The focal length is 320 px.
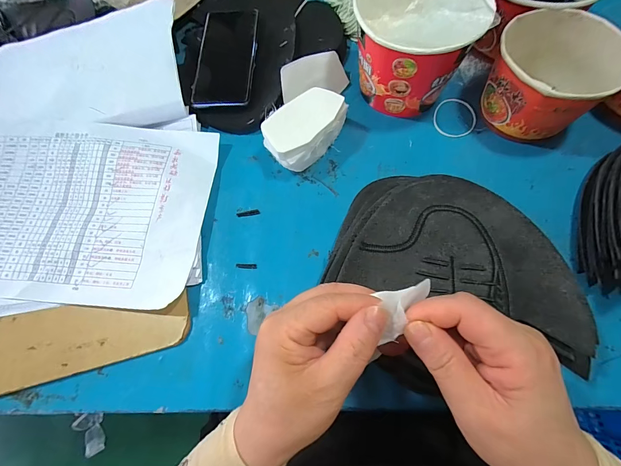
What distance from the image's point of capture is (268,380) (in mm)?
186

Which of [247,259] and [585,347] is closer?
[585,347]

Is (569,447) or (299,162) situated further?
(299,162)

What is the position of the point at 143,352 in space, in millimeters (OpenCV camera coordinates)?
(-161, 116, 307)

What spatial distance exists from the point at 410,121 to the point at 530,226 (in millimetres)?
183

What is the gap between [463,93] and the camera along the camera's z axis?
0.40 meters

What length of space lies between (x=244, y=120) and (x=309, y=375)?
1.022 feet

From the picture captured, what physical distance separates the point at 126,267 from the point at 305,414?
0.820 ft

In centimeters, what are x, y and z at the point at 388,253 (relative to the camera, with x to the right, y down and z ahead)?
(6.8, 1.8, 27.9)

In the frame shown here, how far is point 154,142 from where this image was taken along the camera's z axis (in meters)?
0.38

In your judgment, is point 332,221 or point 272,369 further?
point 332,221

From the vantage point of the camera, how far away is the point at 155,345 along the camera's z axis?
1.015 feet

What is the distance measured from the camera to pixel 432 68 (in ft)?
1.04

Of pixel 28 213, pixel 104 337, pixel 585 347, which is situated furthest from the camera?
pixel 28 213

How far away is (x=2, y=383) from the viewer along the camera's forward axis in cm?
30.2

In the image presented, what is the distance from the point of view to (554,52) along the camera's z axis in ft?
1.18

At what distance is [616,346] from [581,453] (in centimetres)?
18.7

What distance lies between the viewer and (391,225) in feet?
0.95

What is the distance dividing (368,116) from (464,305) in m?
0.28

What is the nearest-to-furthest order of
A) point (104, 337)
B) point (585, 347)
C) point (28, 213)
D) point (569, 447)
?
point (569, 447) < point (585, 347) < point (104, 337) < point (28, 213)

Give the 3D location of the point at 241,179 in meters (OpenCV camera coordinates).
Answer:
(-0.080, -0.062, 0.372)

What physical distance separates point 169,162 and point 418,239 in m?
0.29

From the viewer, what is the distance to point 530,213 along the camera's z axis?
340mm
